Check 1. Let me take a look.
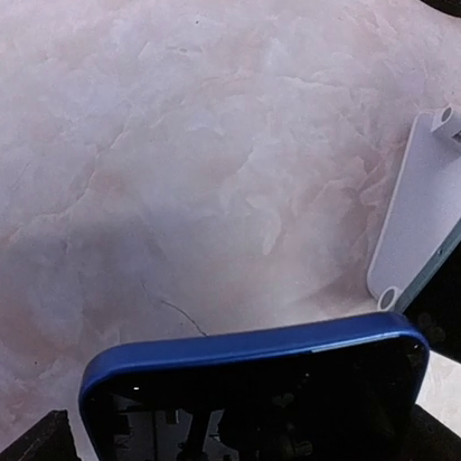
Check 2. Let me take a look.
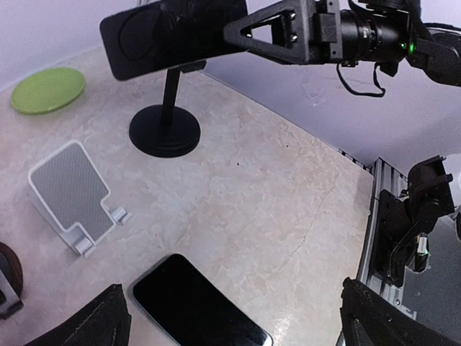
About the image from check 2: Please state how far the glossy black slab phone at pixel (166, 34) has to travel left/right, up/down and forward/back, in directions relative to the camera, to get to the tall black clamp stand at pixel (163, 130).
left by 3.9 cm; down by 6.7 cm; forward by 15.8 cm
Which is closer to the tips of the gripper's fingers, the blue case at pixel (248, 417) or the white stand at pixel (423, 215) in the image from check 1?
the blue case
